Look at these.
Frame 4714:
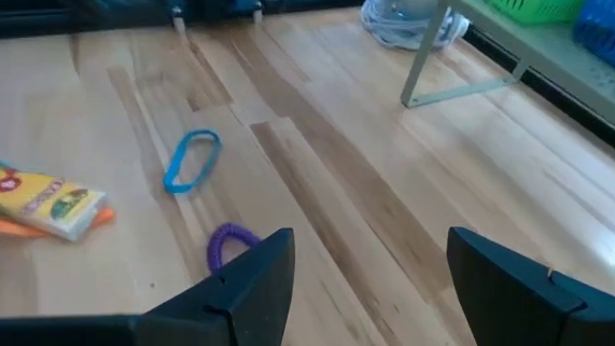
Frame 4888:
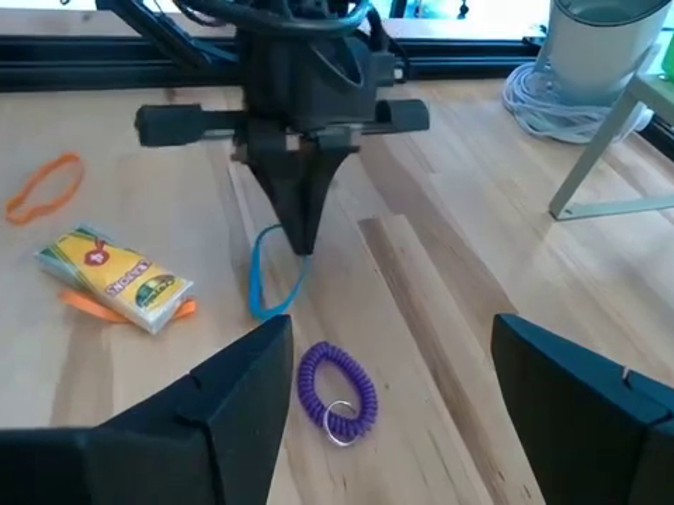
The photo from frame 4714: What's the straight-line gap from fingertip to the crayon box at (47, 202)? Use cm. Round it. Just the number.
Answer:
26
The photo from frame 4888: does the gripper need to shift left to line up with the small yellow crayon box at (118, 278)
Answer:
yep
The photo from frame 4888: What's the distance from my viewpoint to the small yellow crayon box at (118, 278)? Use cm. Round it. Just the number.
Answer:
28
